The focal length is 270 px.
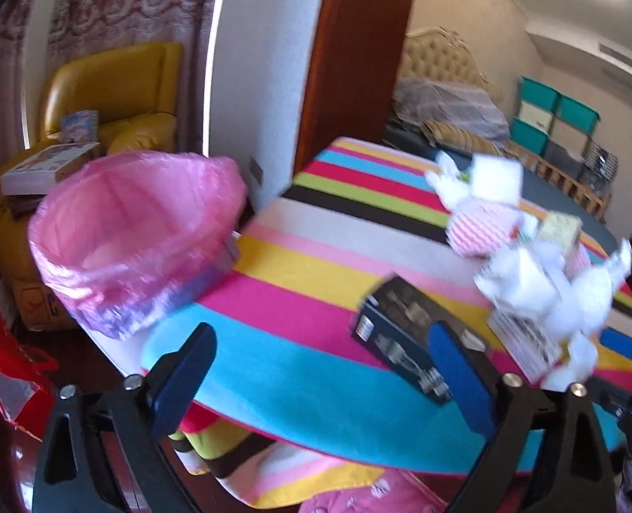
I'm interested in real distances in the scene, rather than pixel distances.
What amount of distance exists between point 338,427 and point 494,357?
14.0 cm

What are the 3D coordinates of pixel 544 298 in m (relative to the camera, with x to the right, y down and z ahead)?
(0.168, 0.032, 0.145)

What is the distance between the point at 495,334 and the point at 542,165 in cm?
359.5

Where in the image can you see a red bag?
(14, 370)

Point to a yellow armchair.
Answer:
(106, 103)

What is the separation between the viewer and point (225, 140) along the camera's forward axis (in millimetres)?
1376

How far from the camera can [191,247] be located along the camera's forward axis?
181mm

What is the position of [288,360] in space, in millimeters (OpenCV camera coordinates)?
(-18, 66, 164)

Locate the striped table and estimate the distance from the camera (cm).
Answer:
(307,278), 22.3 cm

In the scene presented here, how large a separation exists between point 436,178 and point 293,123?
0.574 m

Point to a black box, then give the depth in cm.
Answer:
(408, 340), 14.0 cm

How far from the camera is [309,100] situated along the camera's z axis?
64.5 cm

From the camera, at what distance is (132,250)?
34.1cm

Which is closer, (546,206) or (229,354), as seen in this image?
(229,354)

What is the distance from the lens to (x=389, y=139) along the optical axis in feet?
5.097

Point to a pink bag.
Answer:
(136,235)

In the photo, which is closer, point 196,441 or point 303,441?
point 303,441

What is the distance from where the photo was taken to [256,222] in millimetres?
276

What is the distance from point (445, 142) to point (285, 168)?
3.092 feet

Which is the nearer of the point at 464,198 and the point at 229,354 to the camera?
the point at 229,354

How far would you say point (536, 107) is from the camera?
7.059 ft

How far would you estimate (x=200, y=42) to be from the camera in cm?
105.4

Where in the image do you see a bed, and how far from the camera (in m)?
(465, 107), 1.545 m
